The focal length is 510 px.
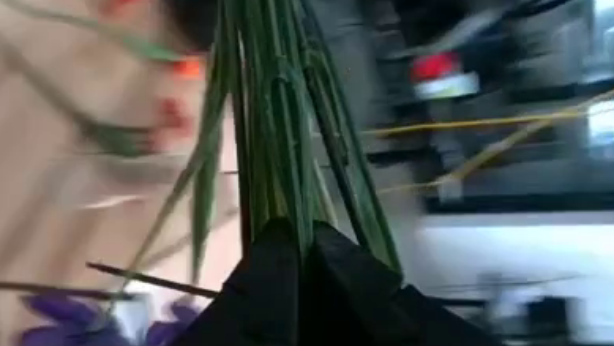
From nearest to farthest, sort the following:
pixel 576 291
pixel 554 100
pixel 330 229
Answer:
pixel 330 229, pixel 554 100, pixel 576 291

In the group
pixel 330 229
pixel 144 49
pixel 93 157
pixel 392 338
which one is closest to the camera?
pixel 392 338

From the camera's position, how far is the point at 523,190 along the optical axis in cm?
468.6

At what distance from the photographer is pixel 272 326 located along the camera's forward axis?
6.4 centimetres

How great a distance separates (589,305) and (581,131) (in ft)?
4.905

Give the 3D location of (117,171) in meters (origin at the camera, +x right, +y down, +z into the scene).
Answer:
(-0.215, -0.002, 0.562)

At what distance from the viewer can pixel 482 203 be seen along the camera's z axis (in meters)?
4.990

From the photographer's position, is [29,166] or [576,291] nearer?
[29,166]

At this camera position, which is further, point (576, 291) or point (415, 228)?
point (415, 228)

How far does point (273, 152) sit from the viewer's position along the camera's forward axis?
0.108 m

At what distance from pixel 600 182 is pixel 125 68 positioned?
4678 mm

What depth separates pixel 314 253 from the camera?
9.0 cm

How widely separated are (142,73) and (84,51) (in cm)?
9.2

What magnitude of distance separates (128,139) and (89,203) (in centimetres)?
9.4

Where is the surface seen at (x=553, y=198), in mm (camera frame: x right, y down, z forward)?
(2129, 214, 4667)

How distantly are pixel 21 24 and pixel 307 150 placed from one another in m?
0.455

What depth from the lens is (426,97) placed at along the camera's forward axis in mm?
2833

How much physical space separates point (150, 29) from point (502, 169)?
14.286ft

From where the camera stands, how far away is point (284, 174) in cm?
10.6

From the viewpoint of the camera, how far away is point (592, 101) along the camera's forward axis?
155.60 inches

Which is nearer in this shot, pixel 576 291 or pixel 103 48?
pixel 103 48

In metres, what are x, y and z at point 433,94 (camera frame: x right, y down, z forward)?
(0.663, -0.422, 2.776)

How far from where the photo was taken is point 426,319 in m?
0.067
